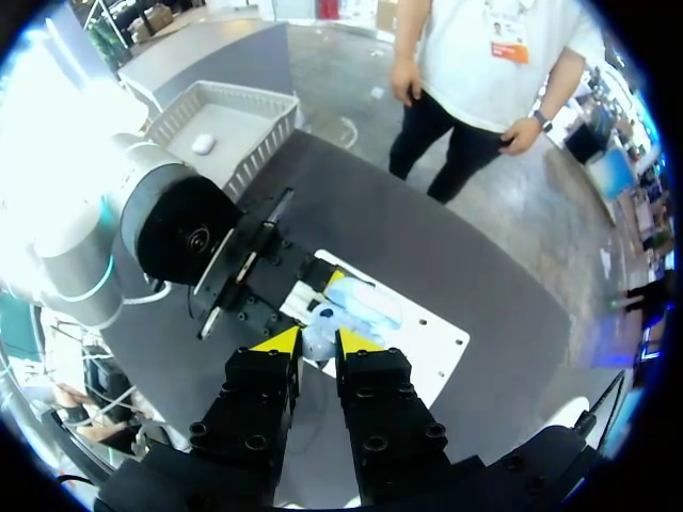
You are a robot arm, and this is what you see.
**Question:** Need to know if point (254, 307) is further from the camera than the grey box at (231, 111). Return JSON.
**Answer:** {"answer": false}

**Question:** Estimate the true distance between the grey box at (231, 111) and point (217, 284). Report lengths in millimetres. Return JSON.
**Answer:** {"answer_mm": 497}

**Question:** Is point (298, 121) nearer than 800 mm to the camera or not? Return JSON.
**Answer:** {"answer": false}

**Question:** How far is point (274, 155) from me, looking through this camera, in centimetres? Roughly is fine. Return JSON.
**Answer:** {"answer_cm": 40}

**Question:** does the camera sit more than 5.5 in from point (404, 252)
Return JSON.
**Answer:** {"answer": true}

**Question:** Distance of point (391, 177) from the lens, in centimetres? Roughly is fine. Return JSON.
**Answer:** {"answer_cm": 38}

